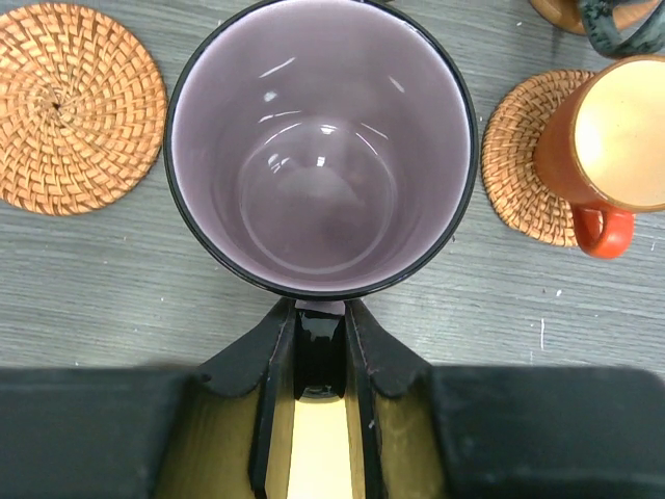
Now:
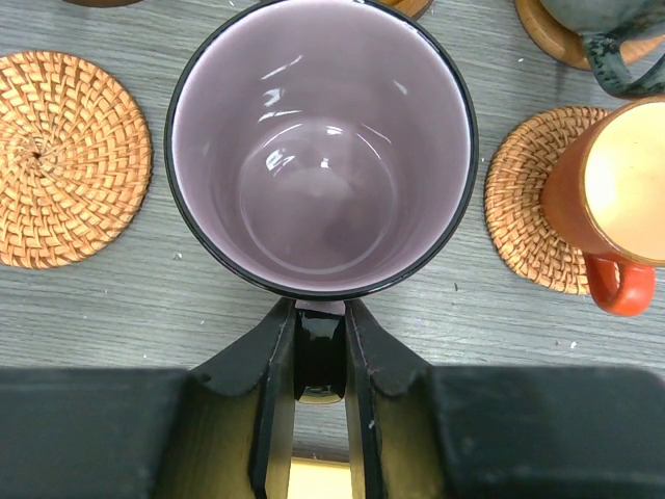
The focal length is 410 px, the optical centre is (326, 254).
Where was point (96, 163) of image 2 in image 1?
[114, 115]
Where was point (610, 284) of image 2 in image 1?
[594, 231]
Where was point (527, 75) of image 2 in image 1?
[525, 38]
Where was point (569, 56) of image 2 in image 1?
[565, 20]
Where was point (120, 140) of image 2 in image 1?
[137, 93]
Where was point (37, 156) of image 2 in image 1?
[57, 106]
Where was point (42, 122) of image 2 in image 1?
[60, 73]
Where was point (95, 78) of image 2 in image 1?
[111, 31]
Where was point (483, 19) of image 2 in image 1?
out of view
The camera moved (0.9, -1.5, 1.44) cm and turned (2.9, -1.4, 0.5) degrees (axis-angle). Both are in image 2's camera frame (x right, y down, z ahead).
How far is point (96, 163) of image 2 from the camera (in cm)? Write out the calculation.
In image 1: (114, 115)
Lens distortion: small
With the camera's turn undone = (114, 115) rotated by (-2.9, 1.4, -0.5) degrees = (129, 141)
Disparity in x = 129 - 96 = 33 px
Pixels from centre = 129 - 326 = -197 px
Depth = (focal length * move right - pixels from centre * move ahead) / disparity = (410 * 0.9 - (-197) * 1.44) / 33 = (369 - (-283.68)) / 33 = 652.68 / 33 = 19.8 cm
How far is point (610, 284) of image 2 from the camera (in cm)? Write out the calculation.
In image 1: (594, 231)
Lens distortion: small
With the camera's turn undone = (594, 231) rotated by (-2.9, 1.4, -0.5) degrees = (608, 249)
Disparity in y = 249 - 284 = -35 px
Pixels from centre = 249 - 254 = -5 px
Depth = (focal length * move down - pixels from centre * move ahead) / disparity = (410 * (-1.5) - (-5) * 1.44) / (-35) = (-615 - (-7.2)) / (-35) = -607.8 / (-35) = 17.4 cm
